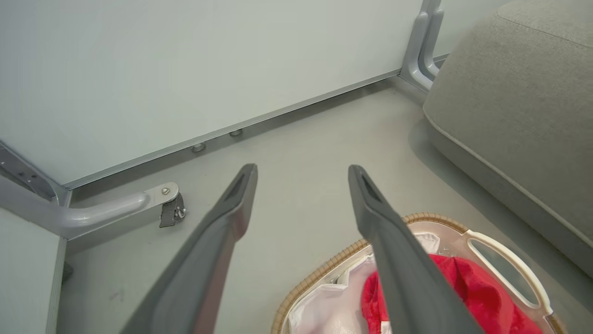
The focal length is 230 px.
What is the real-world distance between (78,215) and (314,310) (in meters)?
0.43

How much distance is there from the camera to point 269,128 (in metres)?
0.67

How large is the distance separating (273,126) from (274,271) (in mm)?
399

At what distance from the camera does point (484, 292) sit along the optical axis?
240mm

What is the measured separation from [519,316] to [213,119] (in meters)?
0.59

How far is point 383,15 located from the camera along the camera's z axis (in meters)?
0.55

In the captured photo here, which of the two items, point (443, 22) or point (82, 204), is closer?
point (82, 204)

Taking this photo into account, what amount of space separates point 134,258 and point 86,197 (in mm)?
238

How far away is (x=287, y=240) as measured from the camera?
44.5 cm

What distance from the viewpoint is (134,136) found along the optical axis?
45.9 cm

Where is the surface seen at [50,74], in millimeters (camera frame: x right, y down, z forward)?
(-388, -129, 328)

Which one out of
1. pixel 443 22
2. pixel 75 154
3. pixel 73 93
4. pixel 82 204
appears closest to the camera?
pixel 73 93

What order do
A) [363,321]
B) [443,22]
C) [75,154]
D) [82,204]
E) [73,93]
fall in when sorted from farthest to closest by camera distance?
[443,22] > [82,204] > [75,154] > [73,93] > [363,321]

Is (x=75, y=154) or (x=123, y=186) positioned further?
(x=123, y=186)

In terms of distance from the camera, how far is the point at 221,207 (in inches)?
3.21

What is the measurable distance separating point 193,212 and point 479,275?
501 millimetres

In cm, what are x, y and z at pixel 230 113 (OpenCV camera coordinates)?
(-15.9, -10.5, 53.2)

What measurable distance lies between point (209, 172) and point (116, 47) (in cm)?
31.3

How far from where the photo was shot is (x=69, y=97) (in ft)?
1.18

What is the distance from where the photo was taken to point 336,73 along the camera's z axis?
60.2cm

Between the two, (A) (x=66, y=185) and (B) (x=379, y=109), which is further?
(B) (x=379, y=109)

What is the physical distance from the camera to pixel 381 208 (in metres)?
0.08

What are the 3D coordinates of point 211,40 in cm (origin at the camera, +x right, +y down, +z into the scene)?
(-16.0, -21.6, 41.0)
